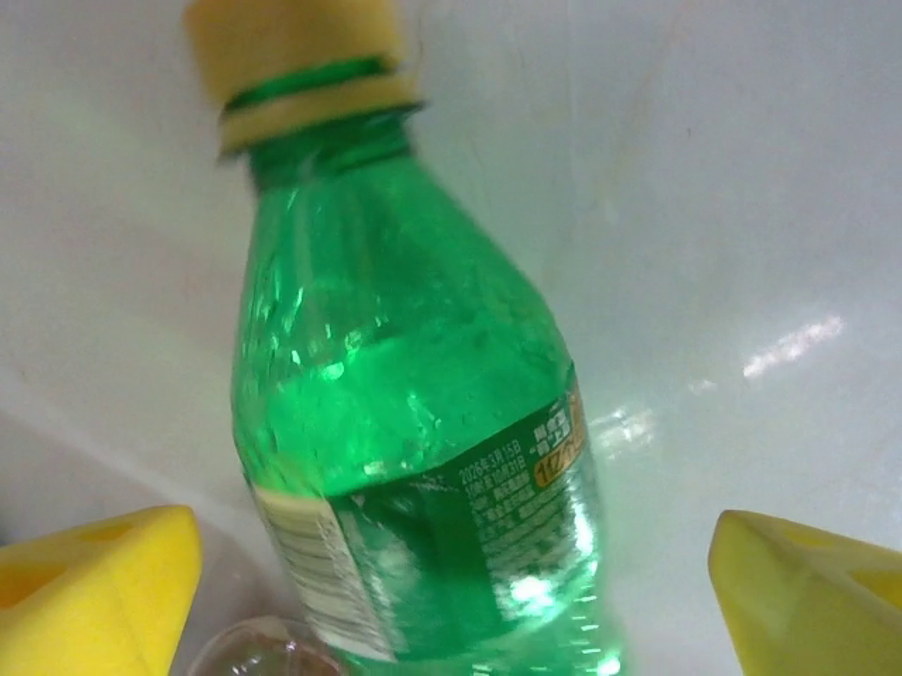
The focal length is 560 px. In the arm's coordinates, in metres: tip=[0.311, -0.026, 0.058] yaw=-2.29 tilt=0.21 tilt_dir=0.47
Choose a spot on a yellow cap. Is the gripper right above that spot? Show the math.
Yellow cap: pixel (346, 27)
Where the gripper would land: (456, 535)
Gap right in the image ≈ -0.029 m
Gap up in the image ≈ 0.081 m
Image right, in the arm's axes = (cos(yaw), sin(yaw)) = (cos(-2.29), sin(-2.29)) = (-0.659, -0.752)
Image up, in the arm's axes = (-sin(yaw), cos(yaw)) = (0.752, -0.659)
Move = gap right · image right + gap up · image up = -0.029 · (-0.659, -0.752) + 0.081 · (0.752, -0.659) = (0.080, -0.032) m
Target = tip + move = (0.311, -0.026) + (0.080, -0.032) = (0.391, -0.058) m
Length of the move = √(0.080² + (-0.032)²) = 0.086 m
Lined up (within 0.02 m)? 0.086 ≥ 0.02, so no
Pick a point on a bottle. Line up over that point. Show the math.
Bottle: pixel (412, 442)
Where the gripper would land: (456, 535)
Gap right in the image ≈ -0.002 m
Gap up in the image ≈ 0.027 m
Image right, in the arm's axes = (cos(yaw), sin(yaw)) = (cos(-2.29), sin(-2.29)) = (-0.659, -0.752)
Image up, in the arm's axes = (-sin(yaw), cos(yaw)) = (0.752, -0.659)
Move = gap right · image right + gap up · image up = -0.002 · (-0.659, -0.752) + 0.027 · (0.752, -0.659) = (0.022, -0.016) m
Target = tip + move = (0.311, -0.026) + (0.022, -0.016) = (0.333, -0.042) m
Length of the move = √(0.022² + (-0.016)²) = 0.027 m
Lined up before the move (within 0.02 m)? 0.027 ≥ 0.02, so no
